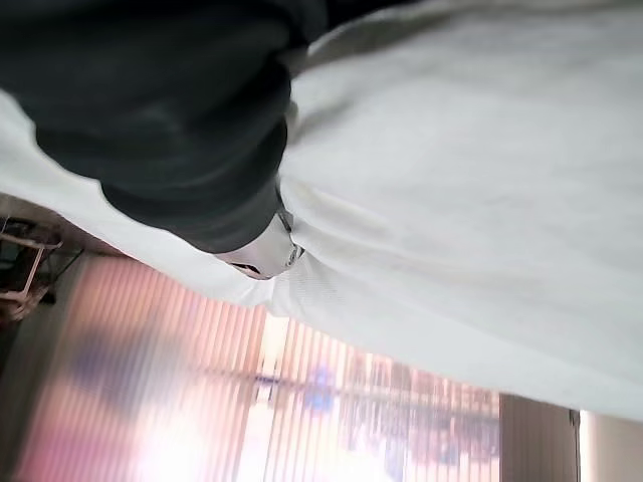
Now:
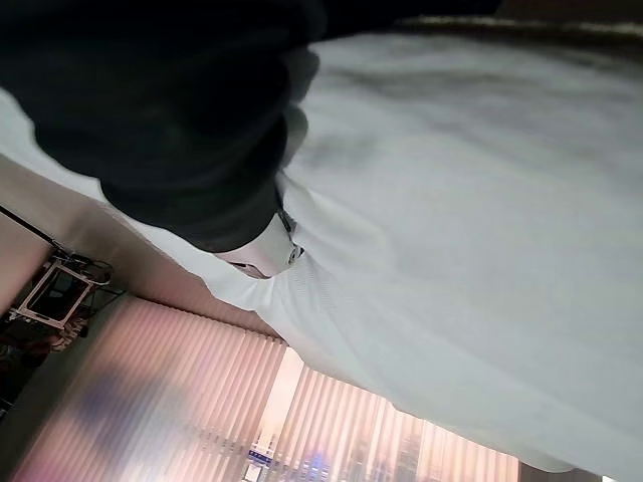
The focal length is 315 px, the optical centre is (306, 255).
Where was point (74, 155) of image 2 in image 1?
on the gripper
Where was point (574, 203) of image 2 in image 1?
out of view
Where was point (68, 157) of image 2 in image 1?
on the gripper
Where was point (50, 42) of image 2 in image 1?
on the gripper
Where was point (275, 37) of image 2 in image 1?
on the gripper
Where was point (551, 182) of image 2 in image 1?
out of view
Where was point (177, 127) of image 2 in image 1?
on the gripper
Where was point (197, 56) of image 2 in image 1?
on the gripper
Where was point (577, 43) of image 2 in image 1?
out of view
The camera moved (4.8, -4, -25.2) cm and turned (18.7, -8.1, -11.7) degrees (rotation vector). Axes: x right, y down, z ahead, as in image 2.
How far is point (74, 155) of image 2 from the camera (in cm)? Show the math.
Same point in image 1: it moves with the camera, so can't triangulate
Depth by eye ~ 9.3 cm
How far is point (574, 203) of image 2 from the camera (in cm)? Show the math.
Same point in image 1: out of view, so can't triangulate
Depth by eye ~ 8.7 cm
